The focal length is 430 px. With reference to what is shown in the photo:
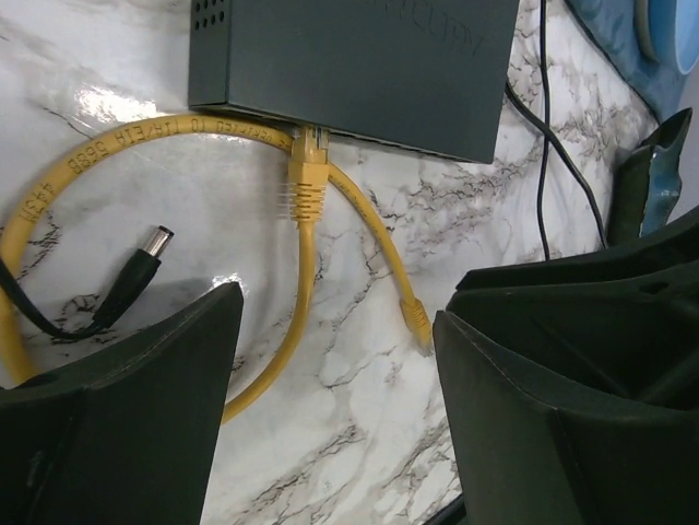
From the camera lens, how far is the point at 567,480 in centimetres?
6.4

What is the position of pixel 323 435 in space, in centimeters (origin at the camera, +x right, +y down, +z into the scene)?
(-1.5, 8.7, 22.0)

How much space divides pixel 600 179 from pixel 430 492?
35.1cm

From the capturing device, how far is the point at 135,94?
124 millimetres

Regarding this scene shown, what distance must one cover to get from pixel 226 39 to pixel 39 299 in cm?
8.9

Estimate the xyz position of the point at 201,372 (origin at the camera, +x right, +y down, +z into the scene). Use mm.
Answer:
(-41, 28, 115)

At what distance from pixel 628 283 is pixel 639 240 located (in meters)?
0.044

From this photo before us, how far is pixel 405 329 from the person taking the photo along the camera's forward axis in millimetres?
250

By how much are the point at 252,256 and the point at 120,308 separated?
5.1 cm

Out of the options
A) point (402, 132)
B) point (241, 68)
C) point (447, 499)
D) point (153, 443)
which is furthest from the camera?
point (447, 499)

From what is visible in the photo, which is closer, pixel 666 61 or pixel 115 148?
pixel 115 148

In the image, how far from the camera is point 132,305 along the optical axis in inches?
5.41

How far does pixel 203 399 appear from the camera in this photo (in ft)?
0.385

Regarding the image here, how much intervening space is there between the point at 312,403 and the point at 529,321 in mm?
108

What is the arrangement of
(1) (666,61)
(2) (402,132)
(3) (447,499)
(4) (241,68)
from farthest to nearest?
(1) (666,61)
(3) (447,499)
(2) (402,132)
(4) (241,68)

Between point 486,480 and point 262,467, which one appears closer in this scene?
point 486,480

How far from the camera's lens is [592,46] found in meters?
0.354

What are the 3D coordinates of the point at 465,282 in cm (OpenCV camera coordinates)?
(5.9, 0.8, 22.2)

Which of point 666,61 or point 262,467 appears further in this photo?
point 666,61

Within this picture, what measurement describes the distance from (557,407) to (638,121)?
558mm

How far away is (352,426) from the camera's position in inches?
9.24

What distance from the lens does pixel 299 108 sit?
0.444 ft

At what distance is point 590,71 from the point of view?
0.362 m
